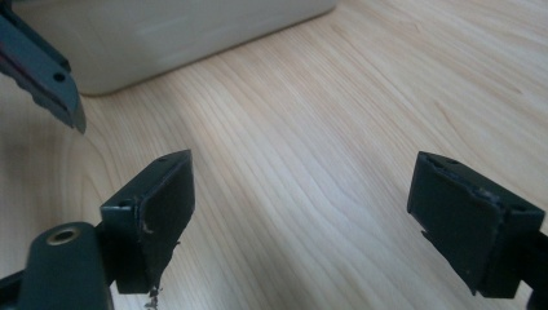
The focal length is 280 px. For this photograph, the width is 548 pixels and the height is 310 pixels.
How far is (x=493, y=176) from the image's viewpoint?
0.528ft

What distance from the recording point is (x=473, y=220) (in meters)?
0.07

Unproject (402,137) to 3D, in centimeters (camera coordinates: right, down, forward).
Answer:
(8.3, -1.1, 17.9)

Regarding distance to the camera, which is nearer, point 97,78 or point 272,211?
point 272,211

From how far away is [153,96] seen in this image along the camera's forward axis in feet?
0.68

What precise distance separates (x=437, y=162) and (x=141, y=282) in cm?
8.6

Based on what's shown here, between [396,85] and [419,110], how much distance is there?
27 mm

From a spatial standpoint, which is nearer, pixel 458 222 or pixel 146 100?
pixel 458 222

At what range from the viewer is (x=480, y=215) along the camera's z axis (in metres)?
0.07

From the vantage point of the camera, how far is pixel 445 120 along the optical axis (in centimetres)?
18.6

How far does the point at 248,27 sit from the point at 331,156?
13.1cm

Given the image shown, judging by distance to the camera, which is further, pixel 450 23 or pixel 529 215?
pixel 450 23

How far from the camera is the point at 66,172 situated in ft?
0.57

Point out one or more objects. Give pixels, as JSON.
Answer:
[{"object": "clear bin", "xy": [193, 32]}]

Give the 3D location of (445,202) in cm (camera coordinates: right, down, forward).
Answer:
(4.8, 1.3, 7.7)

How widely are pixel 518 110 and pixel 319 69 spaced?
0.14 metres

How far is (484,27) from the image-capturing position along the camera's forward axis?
24.5 centimetres

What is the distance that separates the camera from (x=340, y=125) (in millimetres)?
186
